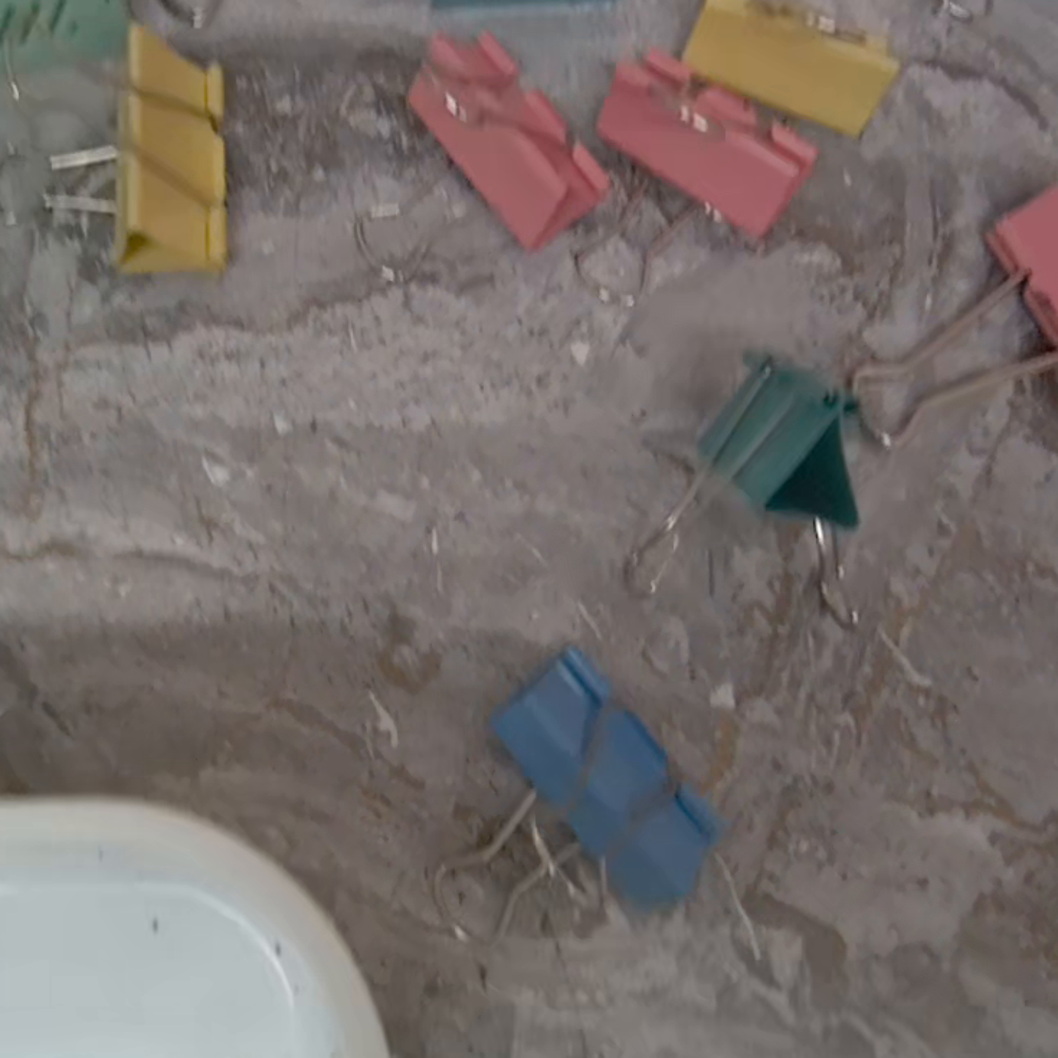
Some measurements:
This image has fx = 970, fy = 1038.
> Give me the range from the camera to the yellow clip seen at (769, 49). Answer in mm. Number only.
247
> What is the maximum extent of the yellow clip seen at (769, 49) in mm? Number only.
51
